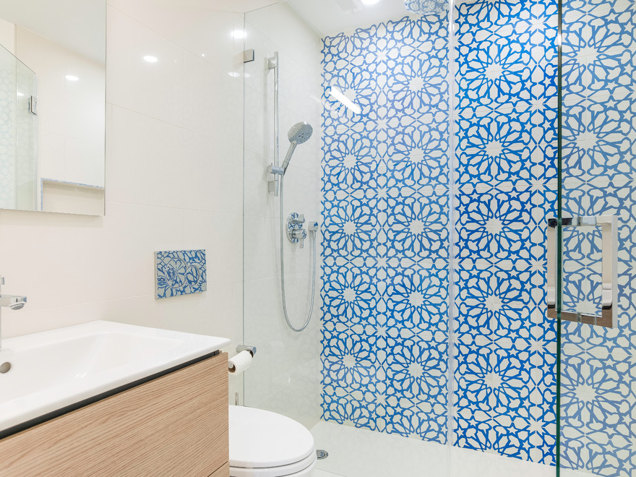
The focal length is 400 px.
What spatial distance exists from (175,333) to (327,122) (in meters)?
1.21

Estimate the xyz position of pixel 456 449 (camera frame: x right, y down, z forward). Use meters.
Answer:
(0.77, 1.18, 2.22)

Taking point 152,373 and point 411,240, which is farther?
point 411,240

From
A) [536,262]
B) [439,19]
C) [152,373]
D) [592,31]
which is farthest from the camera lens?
[536,262]

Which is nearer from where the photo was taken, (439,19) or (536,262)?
(439,19)

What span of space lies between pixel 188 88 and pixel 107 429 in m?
1.33

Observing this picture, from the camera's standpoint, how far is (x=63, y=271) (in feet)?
3.70

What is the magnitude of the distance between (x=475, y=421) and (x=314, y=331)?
43.5 inches

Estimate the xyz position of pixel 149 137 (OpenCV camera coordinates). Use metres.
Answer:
(-0.61, -0.37, 1.43)

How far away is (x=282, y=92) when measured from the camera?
1.93 m

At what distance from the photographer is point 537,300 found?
6.95 ft

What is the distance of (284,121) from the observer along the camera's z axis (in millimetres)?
1925

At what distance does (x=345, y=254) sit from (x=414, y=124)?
64cm

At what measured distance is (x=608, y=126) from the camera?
989 mm

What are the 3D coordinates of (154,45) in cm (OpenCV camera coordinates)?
(-60, -71, 144)

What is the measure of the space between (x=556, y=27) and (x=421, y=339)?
5.79 feet

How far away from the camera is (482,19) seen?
7.33 ft

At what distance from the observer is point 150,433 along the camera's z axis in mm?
749

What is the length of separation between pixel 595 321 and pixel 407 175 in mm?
926

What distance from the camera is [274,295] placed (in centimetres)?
194

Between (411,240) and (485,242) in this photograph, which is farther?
(485,242)

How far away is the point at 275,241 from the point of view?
1924 millimetres

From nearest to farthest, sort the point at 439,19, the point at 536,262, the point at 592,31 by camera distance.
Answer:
the point at 592,31 < the point at 439,19 < the point at 536,262
